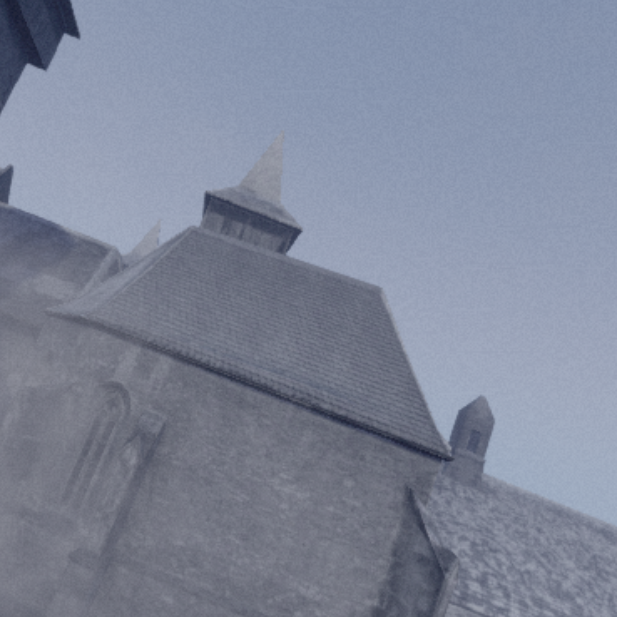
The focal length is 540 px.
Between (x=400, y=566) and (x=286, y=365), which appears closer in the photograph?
(x=400, y=566)

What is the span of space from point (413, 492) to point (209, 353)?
6191mm

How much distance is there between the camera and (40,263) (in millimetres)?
20462

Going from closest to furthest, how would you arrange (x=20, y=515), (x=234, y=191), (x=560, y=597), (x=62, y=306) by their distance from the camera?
(x=20, y=515) < (x=62, y=306) < (x=234, y=191) < (x=560, y=597)

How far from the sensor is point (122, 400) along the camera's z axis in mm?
13914

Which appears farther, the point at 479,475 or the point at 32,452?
the point at 479,475

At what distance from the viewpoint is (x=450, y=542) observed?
26.8m

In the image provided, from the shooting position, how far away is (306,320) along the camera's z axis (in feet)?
53.1

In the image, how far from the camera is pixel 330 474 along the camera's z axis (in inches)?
530

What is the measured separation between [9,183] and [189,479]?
17878 millimetres

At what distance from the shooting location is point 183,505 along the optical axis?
1306 cm

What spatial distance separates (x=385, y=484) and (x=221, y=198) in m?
14.3

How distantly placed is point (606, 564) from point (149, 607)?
27.3 metres

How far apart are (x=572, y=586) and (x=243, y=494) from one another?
73.7ft

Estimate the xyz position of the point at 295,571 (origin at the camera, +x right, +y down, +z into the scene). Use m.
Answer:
(-0.38, 6.44, 12.83)

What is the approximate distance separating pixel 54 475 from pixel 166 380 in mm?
3874

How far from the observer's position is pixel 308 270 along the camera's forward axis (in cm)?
1792

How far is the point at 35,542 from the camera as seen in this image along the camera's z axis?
1245 centimetres

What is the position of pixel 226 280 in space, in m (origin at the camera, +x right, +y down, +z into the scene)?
(-2.66, -0.85, 16.70)

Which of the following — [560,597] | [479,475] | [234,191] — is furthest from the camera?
[479,475]

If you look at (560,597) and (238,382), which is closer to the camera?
(238,382)

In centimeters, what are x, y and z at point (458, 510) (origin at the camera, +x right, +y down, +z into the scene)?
(763, 1066, 2890)

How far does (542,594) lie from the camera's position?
26584 mm
